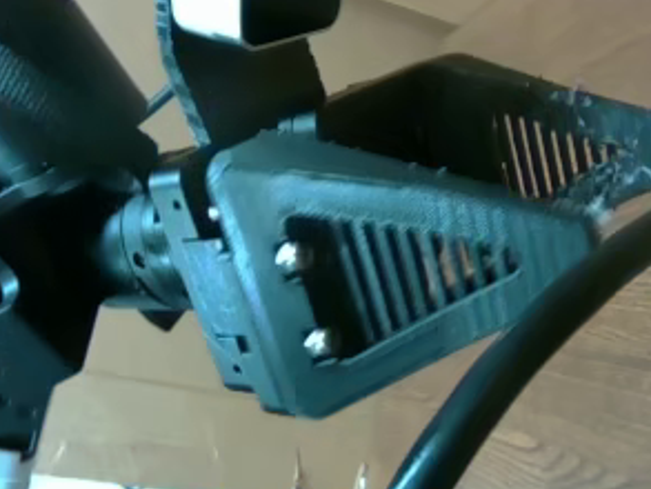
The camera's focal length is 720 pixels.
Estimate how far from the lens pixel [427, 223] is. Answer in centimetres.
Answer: 14 centimetres.
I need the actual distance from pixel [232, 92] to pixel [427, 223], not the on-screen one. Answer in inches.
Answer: 3 inches.
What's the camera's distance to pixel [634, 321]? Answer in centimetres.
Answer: 56 centimetres.
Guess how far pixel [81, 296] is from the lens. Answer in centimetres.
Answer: 25 centimetres.
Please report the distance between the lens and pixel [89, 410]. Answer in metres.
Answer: 1.04 metres.
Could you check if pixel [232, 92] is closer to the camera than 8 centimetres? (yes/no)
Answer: No.
